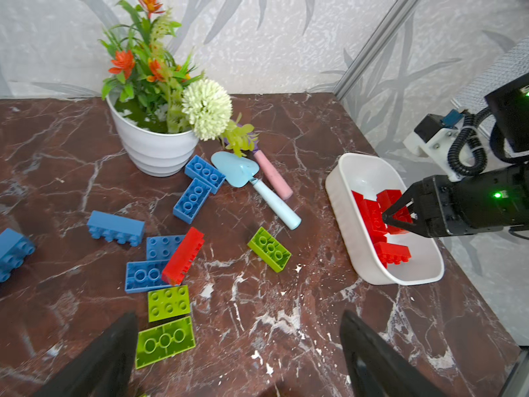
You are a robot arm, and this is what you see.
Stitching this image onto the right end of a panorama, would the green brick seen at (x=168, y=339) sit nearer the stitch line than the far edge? Yes.
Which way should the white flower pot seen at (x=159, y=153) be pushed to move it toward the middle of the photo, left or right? Right.
